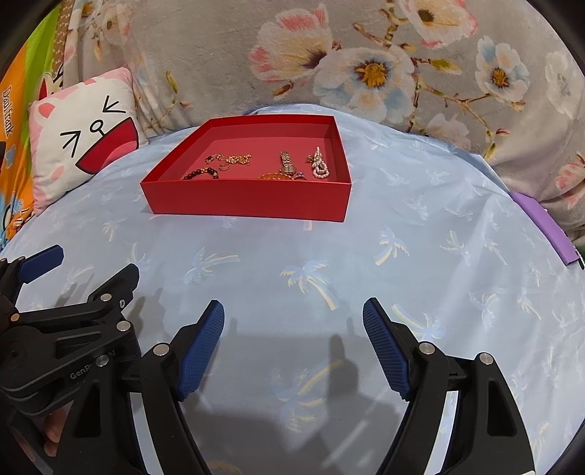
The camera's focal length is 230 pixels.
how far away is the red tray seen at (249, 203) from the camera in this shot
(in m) ~0.232m
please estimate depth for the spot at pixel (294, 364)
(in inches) ~5.1in
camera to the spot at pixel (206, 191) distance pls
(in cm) ~22.3cm
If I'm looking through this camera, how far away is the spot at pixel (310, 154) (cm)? ~35.2cm
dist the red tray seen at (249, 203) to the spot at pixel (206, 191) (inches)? ~1.9in
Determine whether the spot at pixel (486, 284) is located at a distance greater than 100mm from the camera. yes
